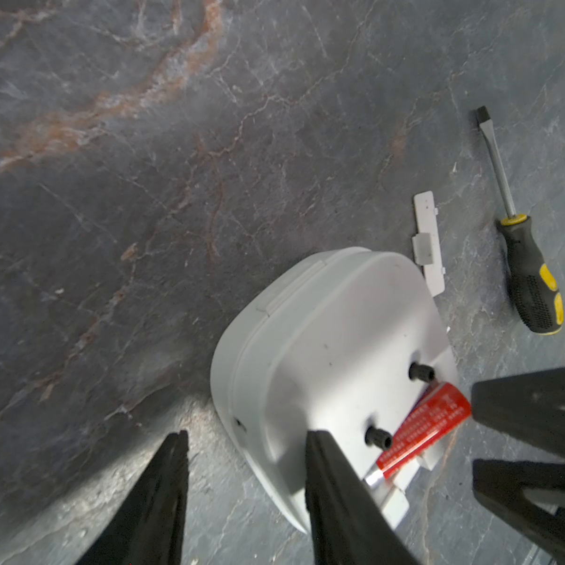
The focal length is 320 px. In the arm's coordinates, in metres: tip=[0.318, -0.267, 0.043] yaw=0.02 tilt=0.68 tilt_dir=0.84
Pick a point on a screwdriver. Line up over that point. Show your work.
Screwdriver: at (533, 285)
Going straight down, the gripper lands at: (202, 414)
Offset right in the image: about 0.236 m
Offset up in the image: about 0.044 m
Image right, in the arm's axes = (cos(yaw), sin(yaw)) = (cos(0.02), sin(0.02)) = (1.000, 0.020)
Image up, in the arm's axes = (-sin(yaw), cos(yaw)) = (-0.020, 1.000)
Move = offset right * image right + offset up * image up = 0.236 * (1.000, 0.020) + 0.044 * (-0.020, 1.000) = (0.235, 0.049) m
Goal = tip + move = (0.318, -0.267) + (0.235, 0.049) = (0.553, -0.218) m
Distance to move = sqrt(0.235^2 + 0.049^2) = 0.240 m
Lined up already (within 0.02 m)? 0.240 >= 0.02, so no
